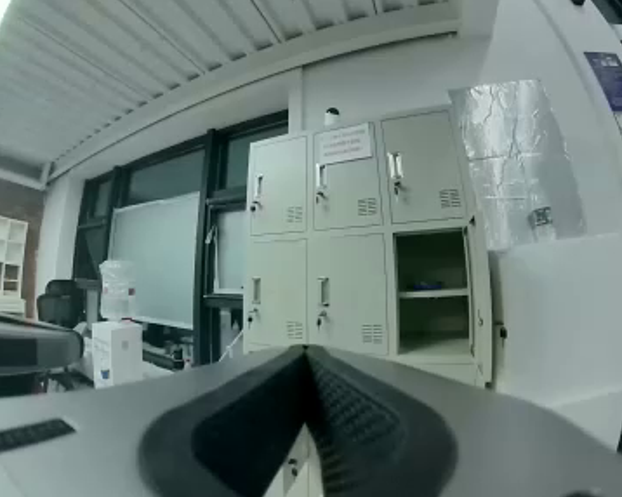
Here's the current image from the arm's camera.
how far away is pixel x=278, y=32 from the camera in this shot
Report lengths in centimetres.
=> about 153.9 centimetres
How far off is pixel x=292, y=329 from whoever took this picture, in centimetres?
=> about 99.7 centimetres
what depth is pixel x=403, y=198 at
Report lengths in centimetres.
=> about 89.7 centimetres
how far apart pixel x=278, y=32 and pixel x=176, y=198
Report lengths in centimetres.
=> about 178.3 centimetres
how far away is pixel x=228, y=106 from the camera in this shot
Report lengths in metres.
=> about 1.989 metres
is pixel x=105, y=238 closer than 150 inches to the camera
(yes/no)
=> yes
